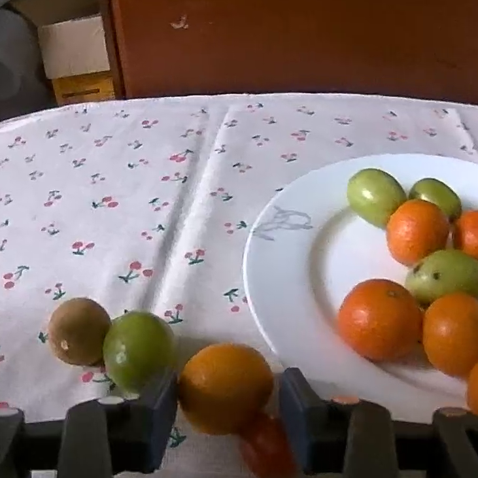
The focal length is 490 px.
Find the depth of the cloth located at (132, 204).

It's about 0.291 m away.

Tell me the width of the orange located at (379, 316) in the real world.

Best guess: 0.032 m.

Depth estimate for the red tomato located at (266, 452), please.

Approximately 0.146 m.

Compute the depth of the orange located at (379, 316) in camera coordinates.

It's roughly 0.172 m from the lens.

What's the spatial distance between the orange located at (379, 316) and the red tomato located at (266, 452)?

About 0.065 m, straight-line.

